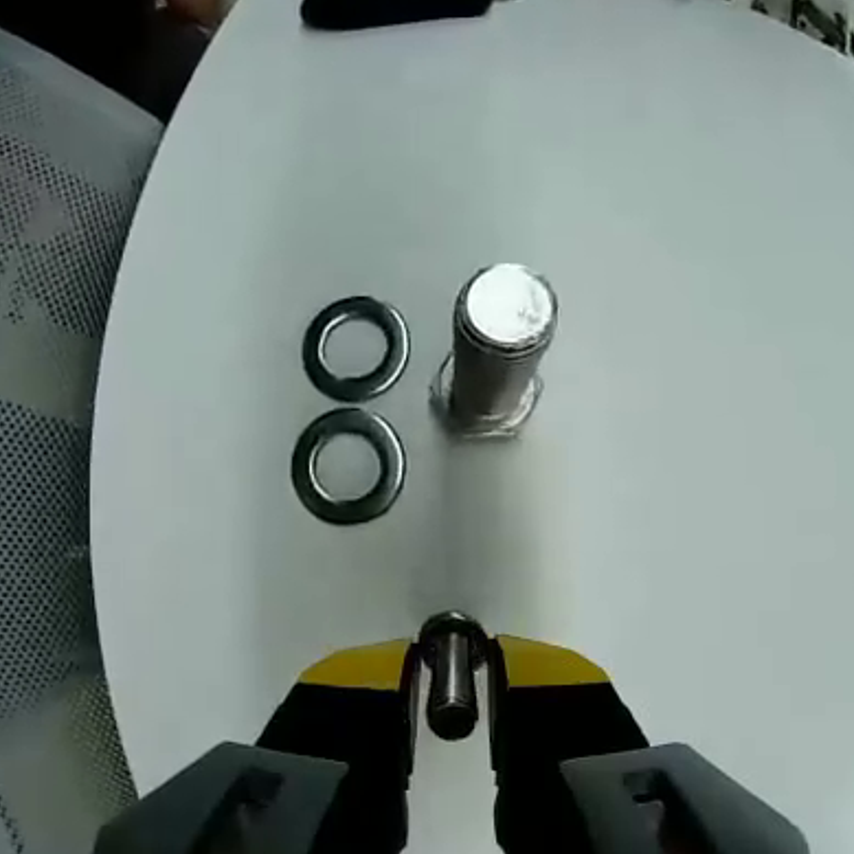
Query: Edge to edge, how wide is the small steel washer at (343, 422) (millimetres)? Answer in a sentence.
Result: The small steel washer at (343, 422) has a width of 35 millimetres.
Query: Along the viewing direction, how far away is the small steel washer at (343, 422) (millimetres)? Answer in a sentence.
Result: The distance between the lens and the small steel washer at (343, 422) is 142 millimetres.
